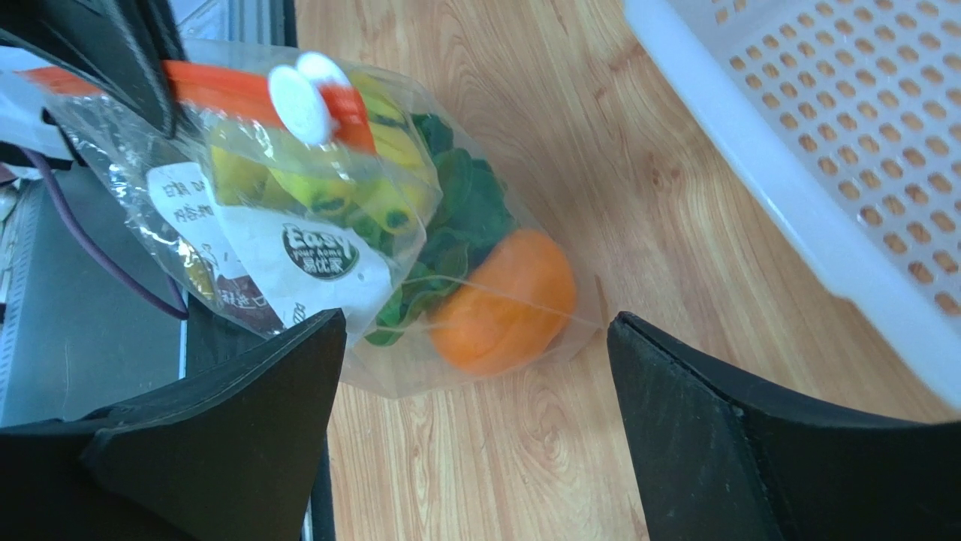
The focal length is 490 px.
Operator: If a divider were set up midway between the white label at (x=321, y=250) and the orange at (x=508, y=302), which compartment would the orange at (x=508, y=302) end up in, from the camera's view: right or left?
Options: left | right
Robot: right
Operator: Placing cropped thumbnails of the orange at (x=508, y=302) and the white label at (x=321, y=250) side by side in their original left-to-right order, which would be at the left end, the orange at (x=508, y=302) or the white label at (x=321, y=250)?
Options: the orange | the white label
Robot: the white label
